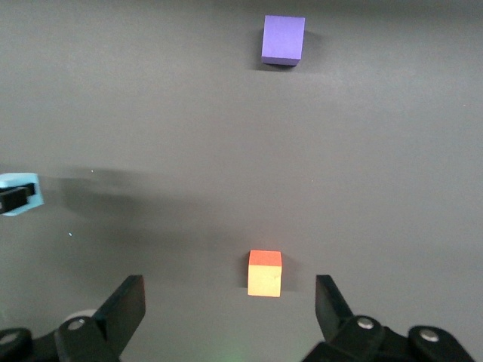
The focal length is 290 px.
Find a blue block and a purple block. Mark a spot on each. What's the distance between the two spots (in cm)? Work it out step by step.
Blue block: at (9, 180), depth ≈ 46.8 cm
Purple block: at (284, 30), depth ≈ 43.6 cm
Difference across the image ≈ 49.5 cm
Depth difference = 46.8 − 43.6 = 3.2 cm
Total distance = √(difference across the image² + depth difference²) = √(49.5² + 3.2²) = 49.6 cm
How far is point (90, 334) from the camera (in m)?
0.10
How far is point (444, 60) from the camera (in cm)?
48.3
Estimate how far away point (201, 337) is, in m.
0.64
